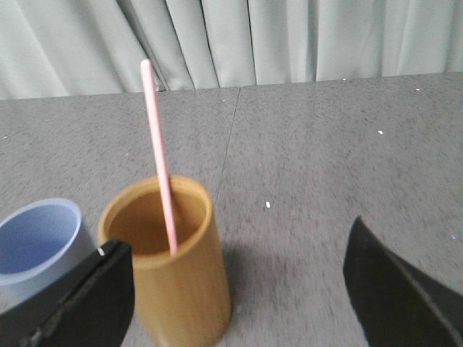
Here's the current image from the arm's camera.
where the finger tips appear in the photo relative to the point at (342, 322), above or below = above
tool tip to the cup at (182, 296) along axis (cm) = 10.4
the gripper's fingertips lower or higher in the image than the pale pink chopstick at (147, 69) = lower
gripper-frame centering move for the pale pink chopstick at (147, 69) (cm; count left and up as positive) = +6.5, +4.5
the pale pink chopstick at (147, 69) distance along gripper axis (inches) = 6.8
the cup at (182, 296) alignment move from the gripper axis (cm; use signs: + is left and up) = +3.6, -10.3
